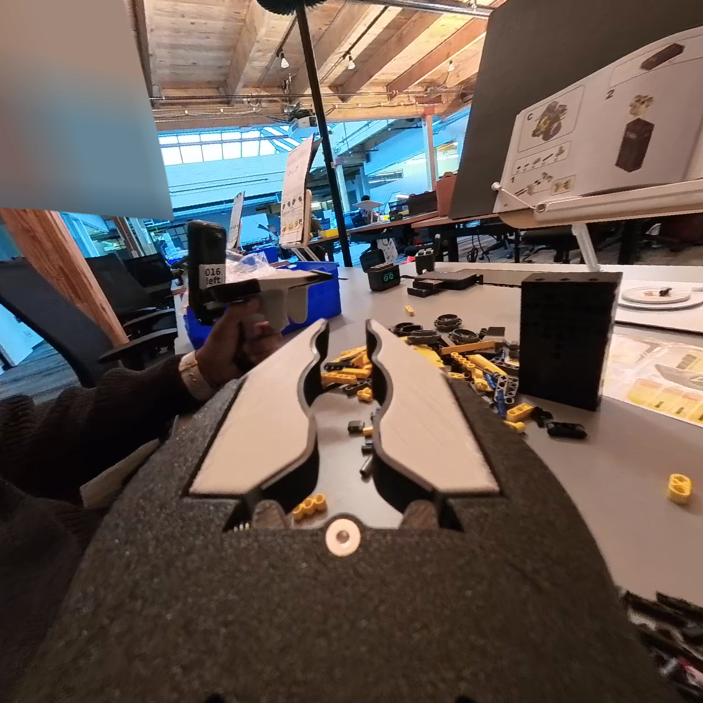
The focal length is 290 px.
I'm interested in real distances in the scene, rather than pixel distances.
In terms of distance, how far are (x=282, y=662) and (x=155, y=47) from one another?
624.8cm

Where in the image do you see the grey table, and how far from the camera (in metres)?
(608, 513), 0.163 metres

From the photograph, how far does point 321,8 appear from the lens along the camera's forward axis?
12.878 feet

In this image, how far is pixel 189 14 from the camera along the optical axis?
3.530 metres

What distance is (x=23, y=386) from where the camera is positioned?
314.1 cm

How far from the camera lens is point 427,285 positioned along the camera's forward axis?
613mm

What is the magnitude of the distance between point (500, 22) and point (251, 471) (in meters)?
0.649

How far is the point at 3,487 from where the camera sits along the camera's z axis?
220 mm

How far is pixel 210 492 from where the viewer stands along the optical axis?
0.063 meters

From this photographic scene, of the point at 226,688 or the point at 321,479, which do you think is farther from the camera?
the point at 321,479

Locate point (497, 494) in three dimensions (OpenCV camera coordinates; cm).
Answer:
(3.1, 3.1, 6.4)

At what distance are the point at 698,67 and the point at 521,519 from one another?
0.436 m

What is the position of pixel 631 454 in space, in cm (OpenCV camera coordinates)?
(18.3, 6.7, 19.3)

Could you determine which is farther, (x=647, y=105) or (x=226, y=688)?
(x=647, y=105)

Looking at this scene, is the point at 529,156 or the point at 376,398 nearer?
the point at 376,398

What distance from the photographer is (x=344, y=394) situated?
1.082ft

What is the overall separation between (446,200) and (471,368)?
244.0cm

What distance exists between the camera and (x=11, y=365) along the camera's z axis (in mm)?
3966
